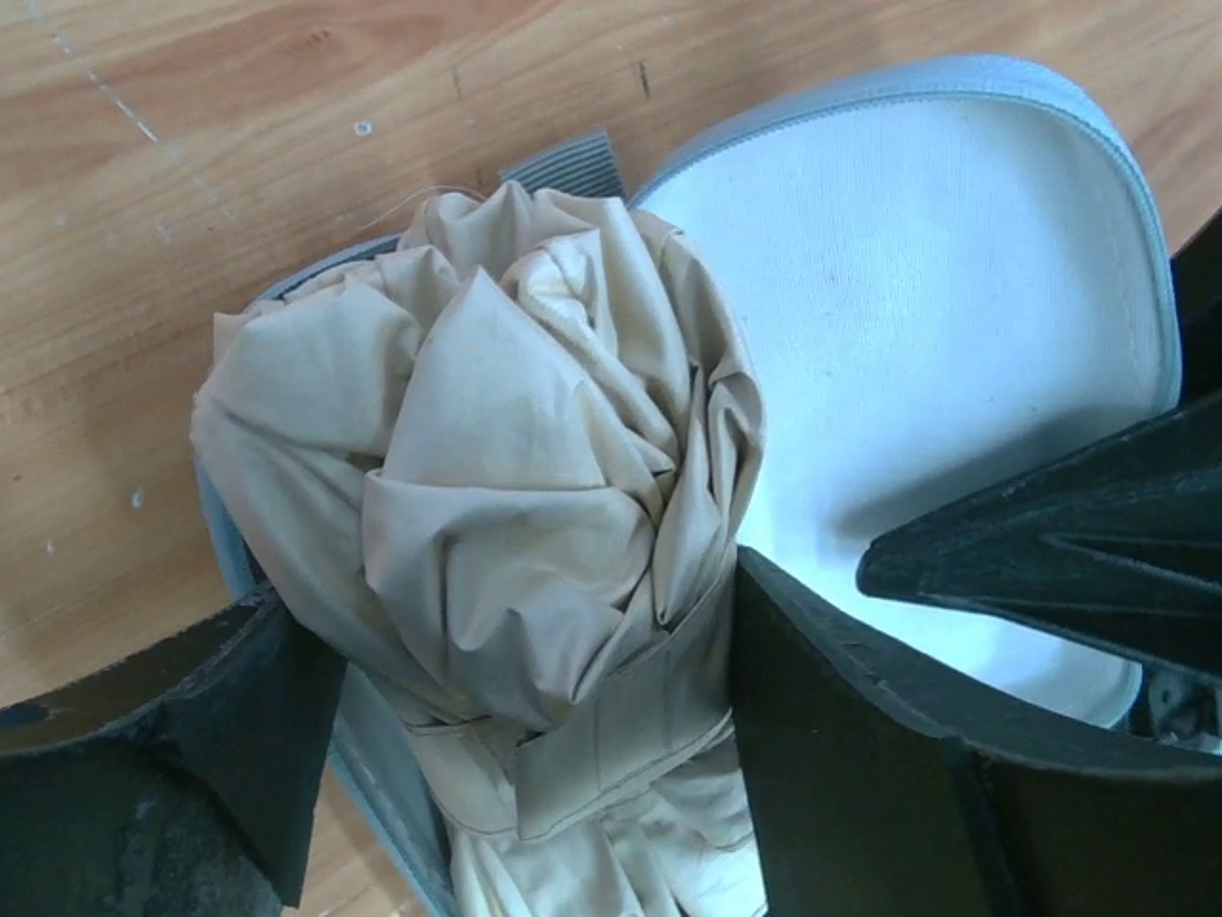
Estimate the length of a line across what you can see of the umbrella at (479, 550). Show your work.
Physical size ≈ 6.8 cm
Opposite edges: (253, 552), (735, 548)
Apparent size = sqrt((735 - 253)^2 + (552 - 548)^2) = 482 px
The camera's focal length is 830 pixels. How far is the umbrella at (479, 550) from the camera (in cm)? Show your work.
Distance from the camera = focal length * physical size / apparent size = 830 * 6.8 / 482 = 11.7 cm
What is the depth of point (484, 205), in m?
0.121
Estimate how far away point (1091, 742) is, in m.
0.071
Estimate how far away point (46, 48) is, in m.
0.123
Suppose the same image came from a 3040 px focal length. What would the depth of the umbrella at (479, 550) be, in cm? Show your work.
Distance from the camera = focal length * physical size / apparent size = 3040 * 6.8 / 482 = 42.9 cm
